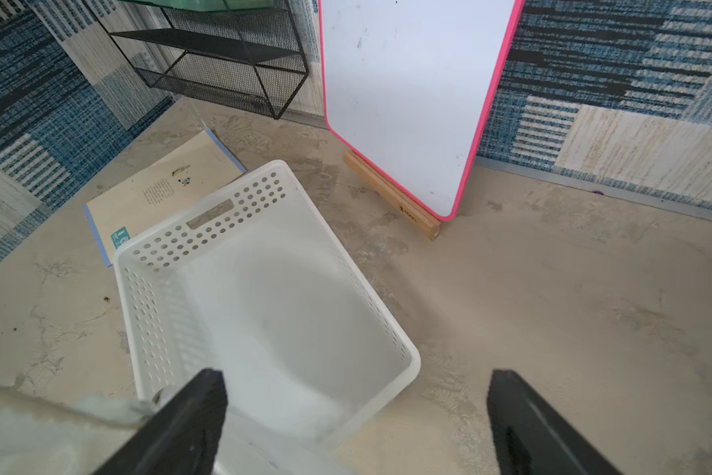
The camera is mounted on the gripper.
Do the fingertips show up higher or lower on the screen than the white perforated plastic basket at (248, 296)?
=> Lower.
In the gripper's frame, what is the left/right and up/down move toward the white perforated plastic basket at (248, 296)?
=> Left by 15.6 centimeters and down by 23.4 centimeters.
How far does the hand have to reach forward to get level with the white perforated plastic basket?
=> Approx. 30.2 centimeters.
